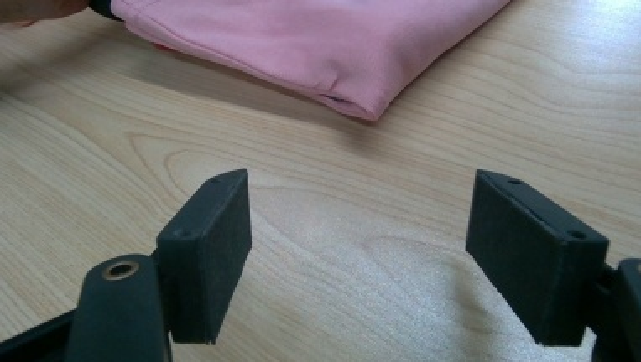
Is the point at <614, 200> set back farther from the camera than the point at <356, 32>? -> No
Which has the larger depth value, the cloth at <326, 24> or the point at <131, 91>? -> The point at <131, 91>
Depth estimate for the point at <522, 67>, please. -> About 16.8 cm
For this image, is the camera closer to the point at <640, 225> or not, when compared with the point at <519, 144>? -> Yes
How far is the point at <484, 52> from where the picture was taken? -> About 17.9 cm
